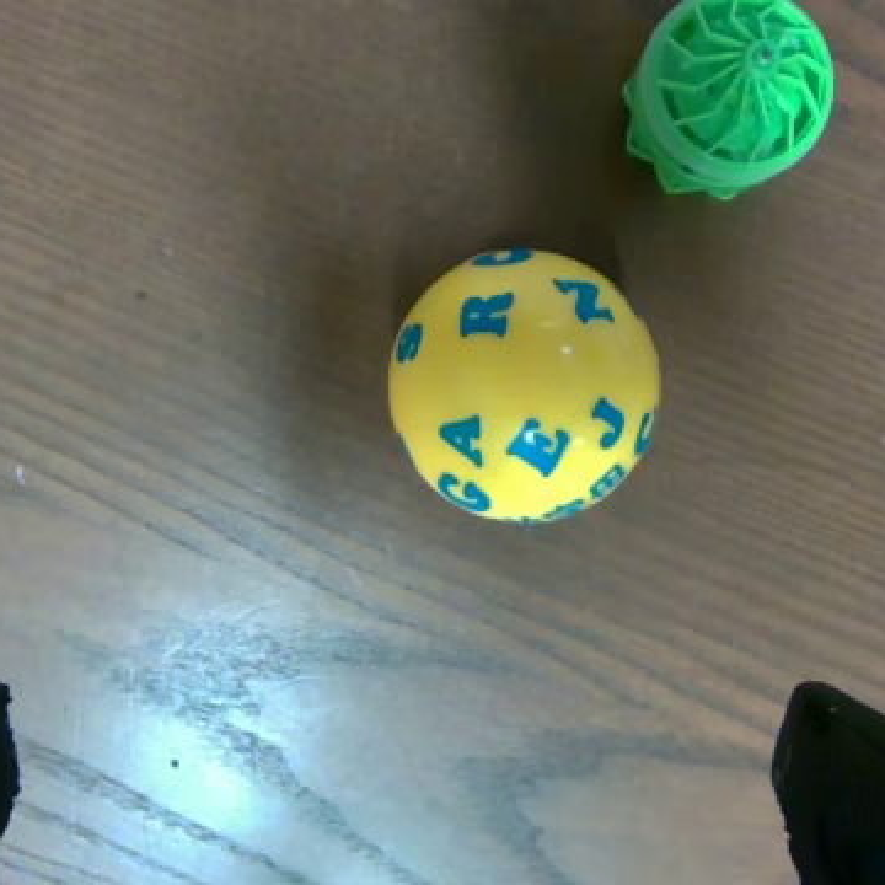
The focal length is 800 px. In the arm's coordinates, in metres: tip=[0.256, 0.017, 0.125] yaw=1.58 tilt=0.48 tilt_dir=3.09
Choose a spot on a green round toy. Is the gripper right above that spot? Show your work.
Green round toy: pixel (731, 84)
Where the gripper would land: (367, 569)
Offset right in the image ≈ 0.092 m
Offset up in the image ≈ 0.129 m
Image right, in the arm's axes = (cos(yaw), sin(yaw)) = (cos(1.58), sin(1.58)) = (-0.009, 1.000)
Image up, in the arm's axes = (-sin(yaw), cos(yaw)) = (-1.000, -0.009)
Move = offset right × image right + offset up × image up = 0.092 × (-0.009, 1.000) + 0.129 × (-1.000, -0.009) = (-0.130, 0.091) m
Goal = tip + move = (0.256, 0.017) + (-0.130, 0.091) = (0.126, 0.108) m
Length of the move = √((-0.130)² + 0.091²) = 0.159 m
Lined up (within 0.02 m)? 0.159 ≥ 0.02, so no
